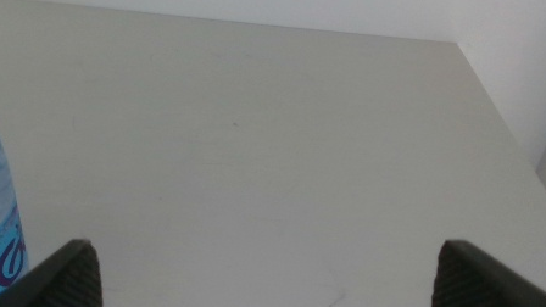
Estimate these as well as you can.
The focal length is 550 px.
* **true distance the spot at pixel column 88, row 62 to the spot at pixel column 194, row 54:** 10.3cm
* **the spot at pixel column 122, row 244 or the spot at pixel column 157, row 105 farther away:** the spot at pixel column 157, row 105
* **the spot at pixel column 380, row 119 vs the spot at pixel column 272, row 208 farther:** the spot at pixel column 380, row 119
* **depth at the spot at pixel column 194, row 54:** 54.2cm
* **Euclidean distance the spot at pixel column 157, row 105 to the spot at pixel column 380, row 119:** 18.9cm
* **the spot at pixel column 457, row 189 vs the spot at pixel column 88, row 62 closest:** the spot at pixel column 457, row 189
